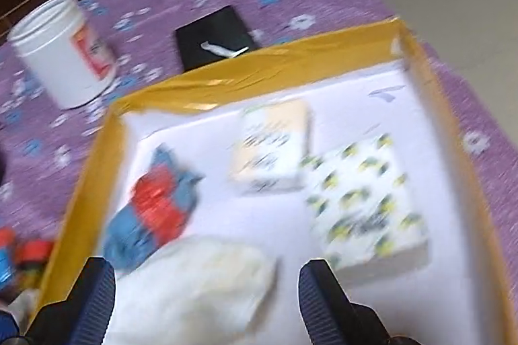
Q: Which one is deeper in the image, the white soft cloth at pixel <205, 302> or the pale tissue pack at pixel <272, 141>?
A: the pale tissue pack
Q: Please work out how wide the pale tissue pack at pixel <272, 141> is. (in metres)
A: about 0.046 m
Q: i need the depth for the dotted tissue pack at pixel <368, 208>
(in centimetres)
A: about 18.6 cm
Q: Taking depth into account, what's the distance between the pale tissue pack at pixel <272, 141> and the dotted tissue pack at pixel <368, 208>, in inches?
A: about 3.2 in
